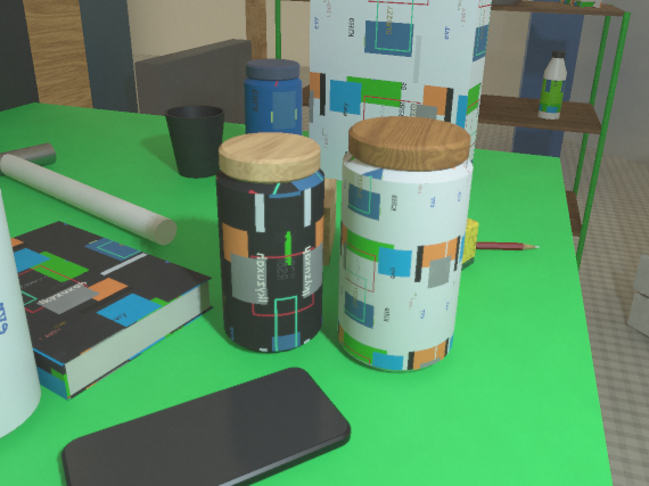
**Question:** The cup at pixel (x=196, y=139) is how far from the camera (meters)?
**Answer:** 0.691 m.

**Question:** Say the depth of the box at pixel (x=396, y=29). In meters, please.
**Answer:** 0.614 m.

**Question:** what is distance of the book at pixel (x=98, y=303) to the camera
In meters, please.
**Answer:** 0.413 m.

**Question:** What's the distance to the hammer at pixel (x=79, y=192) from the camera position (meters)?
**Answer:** 0.609 m.

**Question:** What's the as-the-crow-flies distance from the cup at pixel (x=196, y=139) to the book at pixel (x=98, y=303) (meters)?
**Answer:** 0.321 m.

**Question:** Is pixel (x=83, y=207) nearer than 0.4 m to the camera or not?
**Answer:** No.

